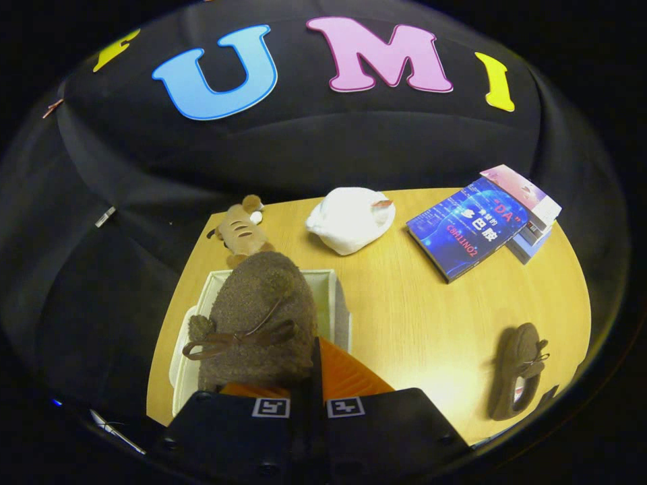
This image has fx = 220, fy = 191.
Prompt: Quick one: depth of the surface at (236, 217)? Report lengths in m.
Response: 0.567 m.

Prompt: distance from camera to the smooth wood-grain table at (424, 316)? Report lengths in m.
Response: 0.350 m.

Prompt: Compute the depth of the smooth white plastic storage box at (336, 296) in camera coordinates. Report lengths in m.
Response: 0.243 m.

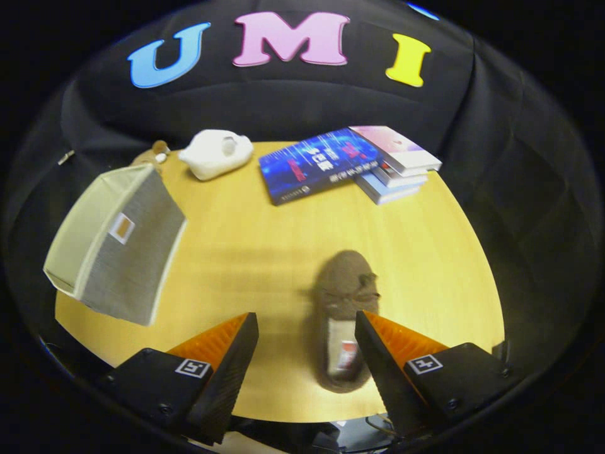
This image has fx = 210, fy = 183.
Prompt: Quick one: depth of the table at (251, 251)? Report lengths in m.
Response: 0.358 m.

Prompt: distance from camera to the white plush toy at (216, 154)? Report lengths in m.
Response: 0.437 m.

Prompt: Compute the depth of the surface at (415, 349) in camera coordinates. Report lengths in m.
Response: 0.077 m.

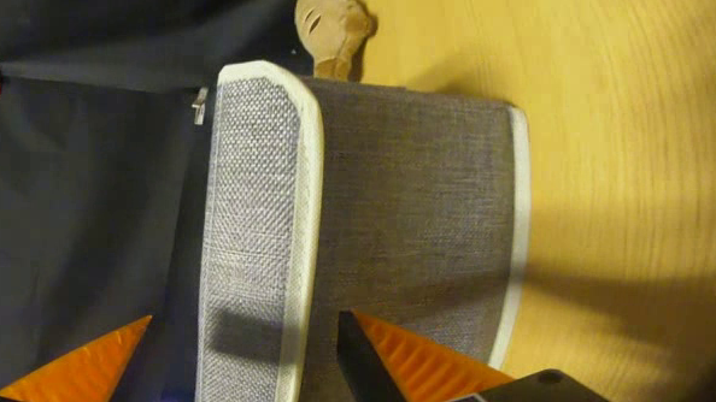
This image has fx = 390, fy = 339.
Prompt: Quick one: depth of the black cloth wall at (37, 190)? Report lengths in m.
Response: 0.911 m.

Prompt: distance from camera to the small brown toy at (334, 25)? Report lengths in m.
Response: 0.436 m.

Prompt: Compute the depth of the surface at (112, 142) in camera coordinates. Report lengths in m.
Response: 0.979 m.

